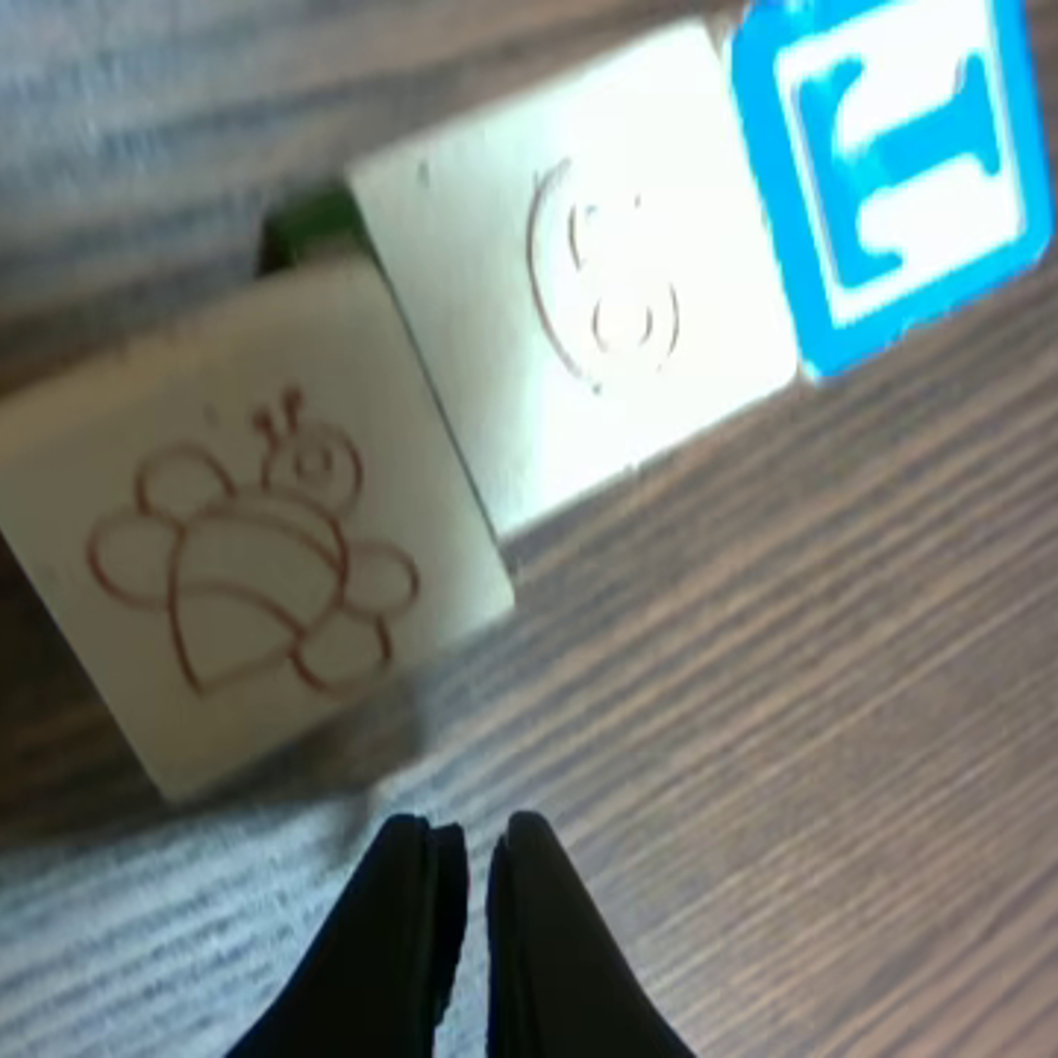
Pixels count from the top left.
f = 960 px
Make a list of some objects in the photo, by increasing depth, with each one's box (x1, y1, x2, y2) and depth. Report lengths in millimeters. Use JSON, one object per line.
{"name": "white wooden block", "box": [350, 18, 796, 535], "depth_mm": 71}
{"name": "blue letter block", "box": [732, 0, 1052, 376], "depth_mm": 79}

